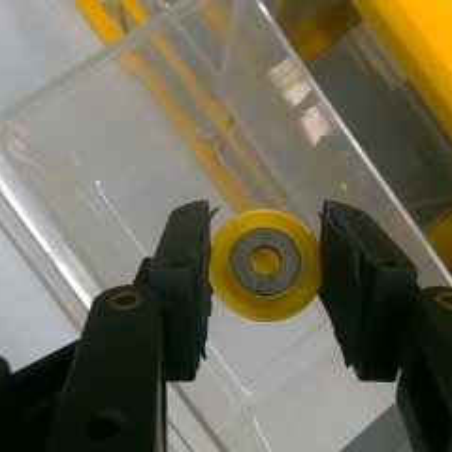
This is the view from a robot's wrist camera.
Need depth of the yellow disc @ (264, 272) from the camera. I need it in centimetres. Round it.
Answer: 9
